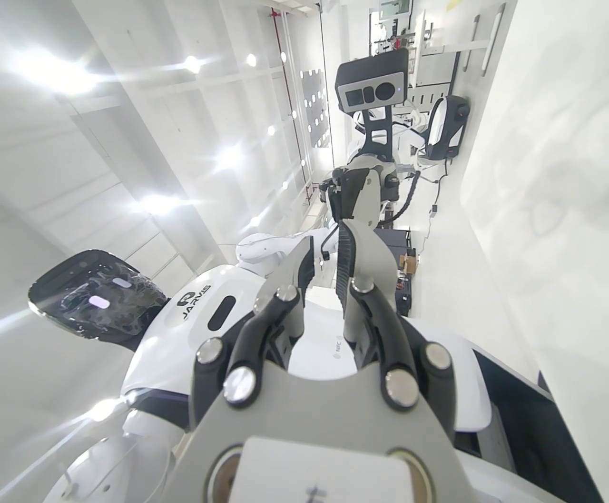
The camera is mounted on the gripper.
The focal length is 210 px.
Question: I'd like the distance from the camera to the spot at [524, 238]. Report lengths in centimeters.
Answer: 29.9 centimeters

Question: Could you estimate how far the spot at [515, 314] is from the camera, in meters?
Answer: 0.307 meters

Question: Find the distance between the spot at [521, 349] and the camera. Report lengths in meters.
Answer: 1.265 meters

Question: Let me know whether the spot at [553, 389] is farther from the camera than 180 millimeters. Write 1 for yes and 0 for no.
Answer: 1

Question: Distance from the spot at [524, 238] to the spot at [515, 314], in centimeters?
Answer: 11.1 centimeters

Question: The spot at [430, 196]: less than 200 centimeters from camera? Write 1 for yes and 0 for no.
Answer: 0

